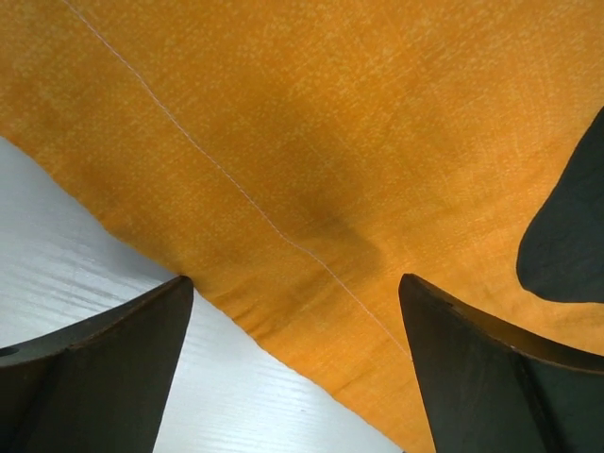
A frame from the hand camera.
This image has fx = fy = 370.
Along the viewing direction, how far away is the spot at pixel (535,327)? 0.223 m
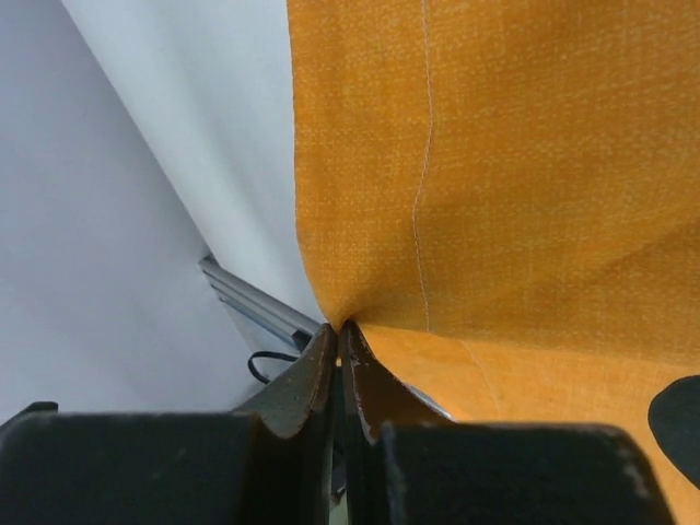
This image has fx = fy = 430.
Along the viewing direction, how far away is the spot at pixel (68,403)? 0.545 m
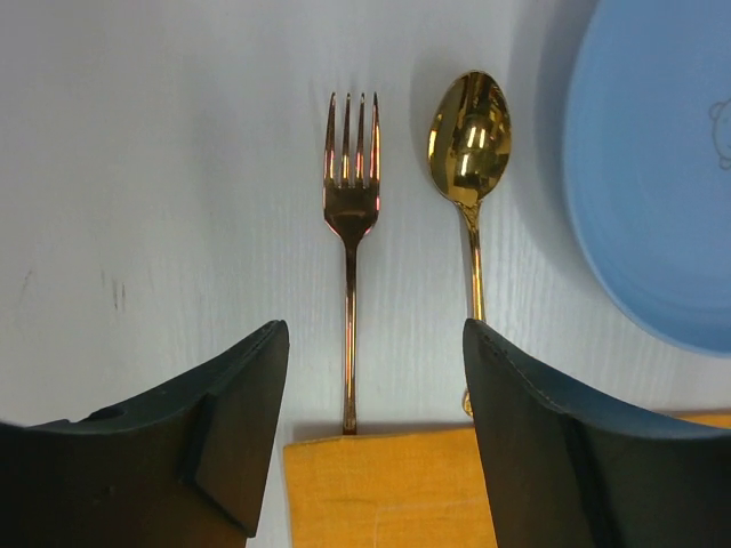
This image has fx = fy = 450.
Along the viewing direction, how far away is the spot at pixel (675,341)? 0.192 m
